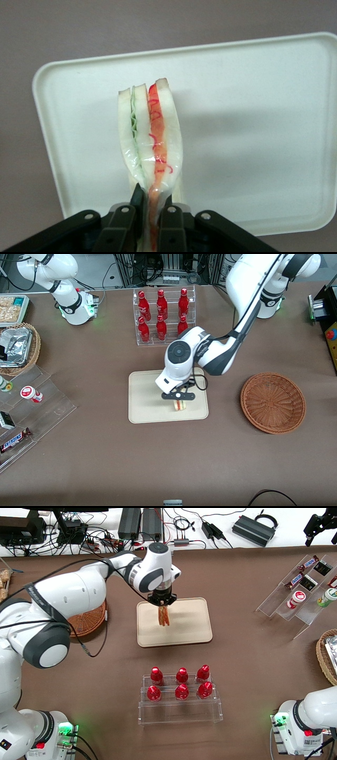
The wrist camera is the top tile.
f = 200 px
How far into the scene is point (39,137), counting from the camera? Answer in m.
0.27 m
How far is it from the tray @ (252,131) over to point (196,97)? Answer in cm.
9 cm
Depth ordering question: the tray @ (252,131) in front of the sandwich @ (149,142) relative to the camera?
no
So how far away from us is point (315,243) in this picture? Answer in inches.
12 in
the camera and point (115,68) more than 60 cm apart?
no
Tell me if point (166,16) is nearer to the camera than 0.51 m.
yes
